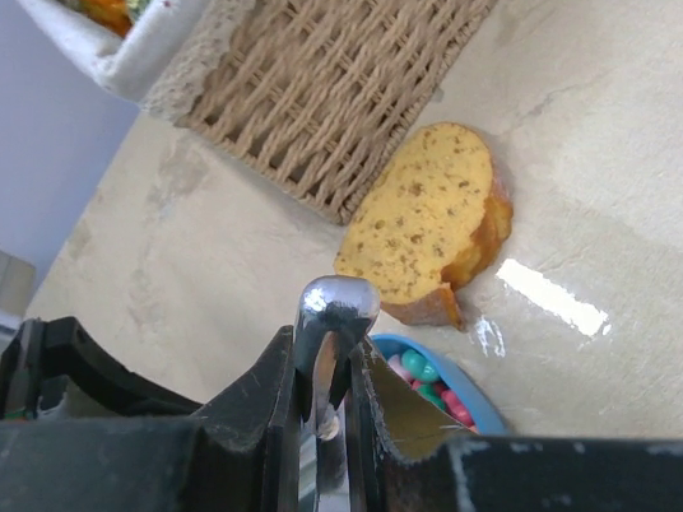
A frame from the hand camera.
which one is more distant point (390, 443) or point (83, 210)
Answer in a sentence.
It would be point (83, 210).
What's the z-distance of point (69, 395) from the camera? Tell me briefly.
Roughly 19.4 cm from the viewpoint.
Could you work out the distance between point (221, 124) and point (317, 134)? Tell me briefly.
Roughly 6.1 cm.
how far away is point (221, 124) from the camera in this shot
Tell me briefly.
25.4 cm from the camera.
